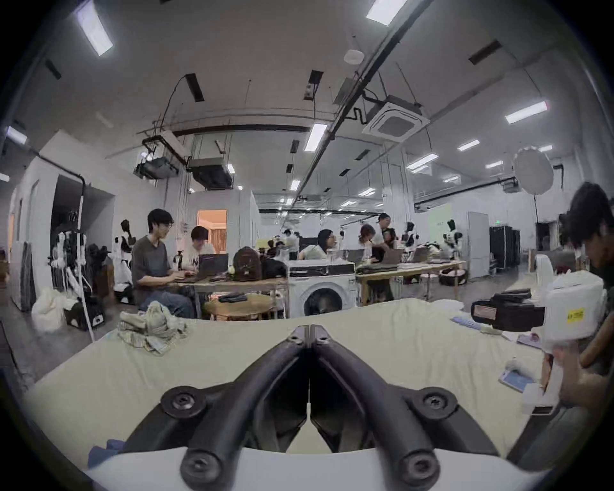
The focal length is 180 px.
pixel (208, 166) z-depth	4.4m.
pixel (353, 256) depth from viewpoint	2.0m.
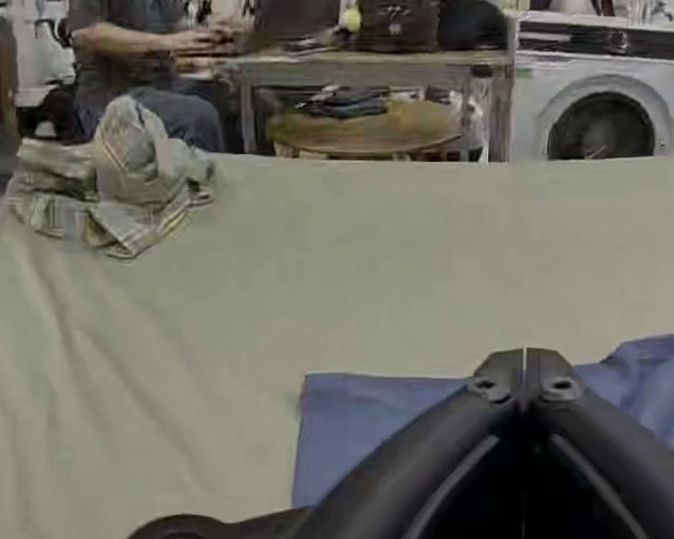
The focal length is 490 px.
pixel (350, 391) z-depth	0.4m.
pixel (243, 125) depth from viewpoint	1.7m.
